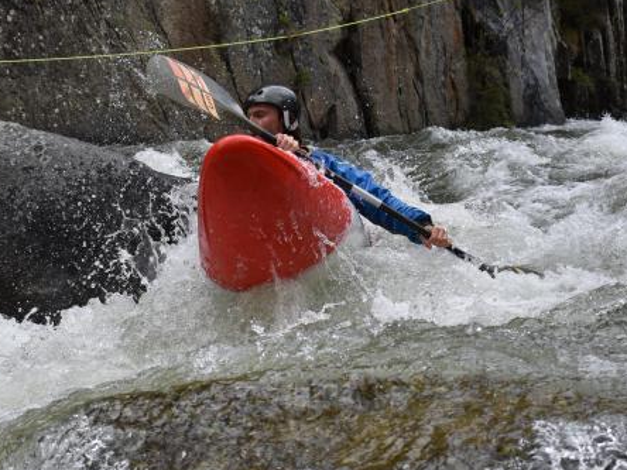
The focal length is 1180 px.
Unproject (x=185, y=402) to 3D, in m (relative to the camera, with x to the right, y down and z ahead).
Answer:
(-0.37, 0.49, 3.38)

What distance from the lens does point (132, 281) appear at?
5541 mm

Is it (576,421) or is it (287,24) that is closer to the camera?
(576,421)

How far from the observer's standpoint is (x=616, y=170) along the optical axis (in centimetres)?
882

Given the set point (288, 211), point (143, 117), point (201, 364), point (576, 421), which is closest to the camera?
point (576, 421)

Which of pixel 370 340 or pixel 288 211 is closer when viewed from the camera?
pixel 370 340

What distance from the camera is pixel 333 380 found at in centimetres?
354

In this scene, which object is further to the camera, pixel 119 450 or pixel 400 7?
pixel 400 7

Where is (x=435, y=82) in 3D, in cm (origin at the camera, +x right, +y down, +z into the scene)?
(124, -156, 1214)

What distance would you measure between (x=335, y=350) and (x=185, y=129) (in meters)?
4.77

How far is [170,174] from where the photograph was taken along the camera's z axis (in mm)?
6465

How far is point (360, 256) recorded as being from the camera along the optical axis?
18.0ft

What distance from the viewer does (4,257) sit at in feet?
17.7

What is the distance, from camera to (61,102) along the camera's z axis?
7.72 meters

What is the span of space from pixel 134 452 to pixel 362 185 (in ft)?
9.45

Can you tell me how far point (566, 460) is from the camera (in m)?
2.91

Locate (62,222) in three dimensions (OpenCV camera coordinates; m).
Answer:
(-1.19, -0.06, 5.52)

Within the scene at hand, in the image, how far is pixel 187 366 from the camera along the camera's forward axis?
14.0 ft

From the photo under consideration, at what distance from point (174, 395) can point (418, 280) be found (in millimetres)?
2043

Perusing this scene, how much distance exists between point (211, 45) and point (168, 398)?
5.95 m

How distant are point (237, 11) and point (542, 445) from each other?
691 centimetres

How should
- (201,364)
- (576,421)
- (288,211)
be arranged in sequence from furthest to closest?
(288,211) > (201,364) > (576,421)

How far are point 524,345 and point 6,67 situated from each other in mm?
4560
